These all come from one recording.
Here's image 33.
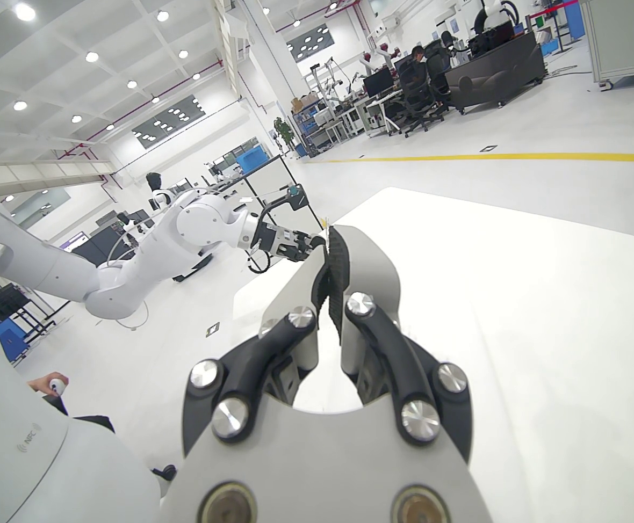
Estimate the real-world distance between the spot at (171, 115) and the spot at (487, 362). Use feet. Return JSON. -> {"value_ft": 26}
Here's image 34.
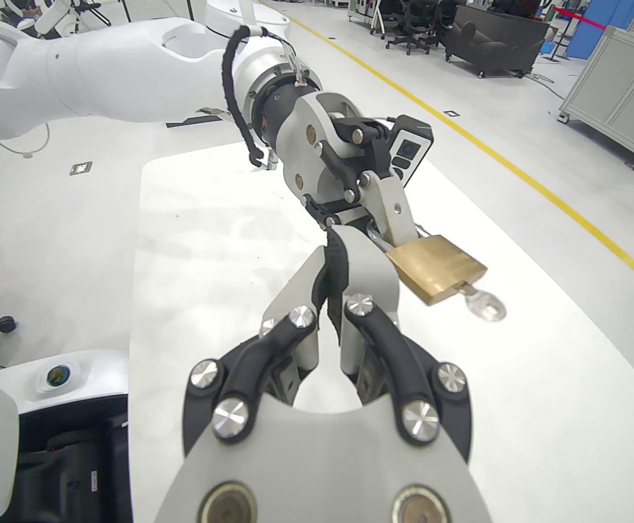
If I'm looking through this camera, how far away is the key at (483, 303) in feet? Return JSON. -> {"value_ft": 1}
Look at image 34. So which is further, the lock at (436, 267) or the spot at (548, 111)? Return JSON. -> {"value": "spot at (548, 111)"}
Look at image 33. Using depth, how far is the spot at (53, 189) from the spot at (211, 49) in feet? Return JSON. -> {"value_ft": 17}
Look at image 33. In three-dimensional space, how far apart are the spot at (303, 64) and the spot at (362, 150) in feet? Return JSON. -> {"value_ft": 11}
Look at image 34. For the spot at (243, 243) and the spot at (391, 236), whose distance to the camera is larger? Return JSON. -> {"value": "spot at (243, 243)"}
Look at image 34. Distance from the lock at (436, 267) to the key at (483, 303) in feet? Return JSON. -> {"value_ft": 1}
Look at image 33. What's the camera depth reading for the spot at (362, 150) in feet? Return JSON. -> {"value_ft": 17}
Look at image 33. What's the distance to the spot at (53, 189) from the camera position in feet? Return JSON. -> {"value_ft": 18}
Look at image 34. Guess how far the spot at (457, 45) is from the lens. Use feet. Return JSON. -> {"value_ft": 10}
